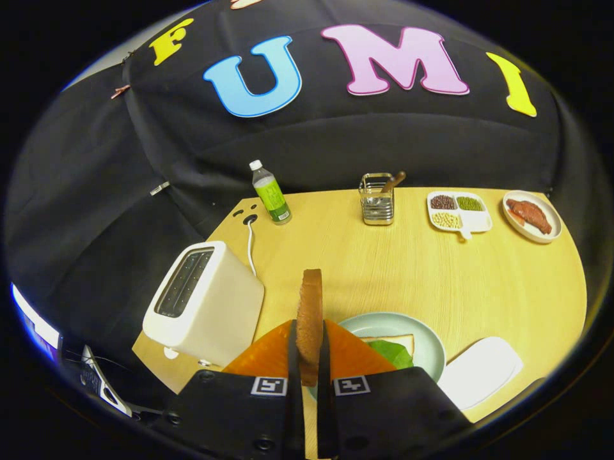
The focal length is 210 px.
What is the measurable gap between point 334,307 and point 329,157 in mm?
517

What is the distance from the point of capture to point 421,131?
0.470m

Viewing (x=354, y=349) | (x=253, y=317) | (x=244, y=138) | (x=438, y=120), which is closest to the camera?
(x=354, y=349)

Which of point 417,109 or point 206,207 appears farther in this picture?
point 206,207

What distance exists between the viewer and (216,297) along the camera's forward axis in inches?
10.27

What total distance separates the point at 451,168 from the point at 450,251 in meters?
0.355

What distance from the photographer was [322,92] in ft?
1.558

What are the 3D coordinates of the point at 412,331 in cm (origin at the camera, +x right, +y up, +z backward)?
(15.3, -16.6, -24.1)

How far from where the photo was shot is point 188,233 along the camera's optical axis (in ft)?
3.080

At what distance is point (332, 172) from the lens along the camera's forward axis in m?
0.673

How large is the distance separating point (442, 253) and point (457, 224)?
0.101 m

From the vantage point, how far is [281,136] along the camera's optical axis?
0.623 meters

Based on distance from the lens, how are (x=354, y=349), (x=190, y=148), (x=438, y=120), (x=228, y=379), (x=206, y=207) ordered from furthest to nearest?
1. (x=206, y=207)
2. (x=190, y=148)
3. (x=438, y=120)
4. (x=354, y=349)
5. (x=228, y=379)

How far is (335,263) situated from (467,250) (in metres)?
0.283

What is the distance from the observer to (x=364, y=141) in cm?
55.9

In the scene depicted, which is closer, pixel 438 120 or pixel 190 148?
pixel 438 120

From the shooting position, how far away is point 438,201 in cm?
45.9

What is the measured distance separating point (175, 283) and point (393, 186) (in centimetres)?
44.0

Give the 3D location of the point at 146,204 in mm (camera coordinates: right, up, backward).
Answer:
(-713, 142, -729)

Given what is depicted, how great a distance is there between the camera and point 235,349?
26.3cm

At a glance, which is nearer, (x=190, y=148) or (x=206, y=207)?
(x=190, y=148)

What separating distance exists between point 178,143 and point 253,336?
906 mm
